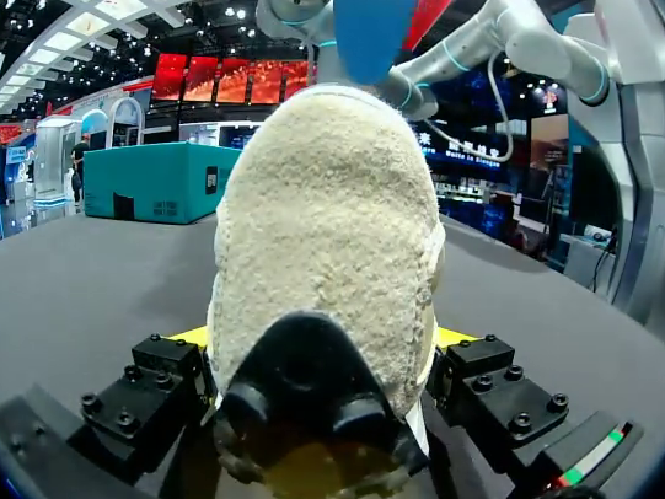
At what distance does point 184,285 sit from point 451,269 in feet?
0.959

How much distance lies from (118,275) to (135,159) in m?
0.279

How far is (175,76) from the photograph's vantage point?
12.257 feet

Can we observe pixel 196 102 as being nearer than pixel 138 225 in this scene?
No

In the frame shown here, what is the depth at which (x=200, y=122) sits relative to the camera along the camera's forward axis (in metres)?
4.166

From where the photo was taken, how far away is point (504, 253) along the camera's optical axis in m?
0.382

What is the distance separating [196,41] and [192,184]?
229.81 inches

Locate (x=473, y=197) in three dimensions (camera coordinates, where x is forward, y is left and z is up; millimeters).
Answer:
(2555, -1576, 562)

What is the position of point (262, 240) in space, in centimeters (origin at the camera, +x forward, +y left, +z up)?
(5.7, 1.6, 0.2)

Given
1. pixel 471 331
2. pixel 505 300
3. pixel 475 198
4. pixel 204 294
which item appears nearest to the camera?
pixel 471 331

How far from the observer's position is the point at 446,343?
7.8 centimetres

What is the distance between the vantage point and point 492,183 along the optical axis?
8.743 ft

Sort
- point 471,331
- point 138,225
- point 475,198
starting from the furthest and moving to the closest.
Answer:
point 475,198, point 138,225, point 471,331

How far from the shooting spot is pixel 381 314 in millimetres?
56

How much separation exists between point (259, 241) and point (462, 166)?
3054mm

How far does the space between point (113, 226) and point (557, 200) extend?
11.523 feet

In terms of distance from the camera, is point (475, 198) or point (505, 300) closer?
point (505, 300)

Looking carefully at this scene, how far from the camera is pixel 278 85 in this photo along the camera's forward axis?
4281mm

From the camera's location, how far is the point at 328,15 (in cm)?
24.9

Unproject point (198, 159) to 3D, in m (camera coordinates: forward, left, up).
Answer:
(0.398, 0.238, 0.156)

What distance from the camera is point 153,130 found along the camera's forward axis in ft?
13.001

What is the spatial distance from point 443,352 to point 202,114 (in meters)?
5.487

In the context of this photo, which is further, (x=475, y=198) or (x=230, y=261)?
(x=475, y=198)
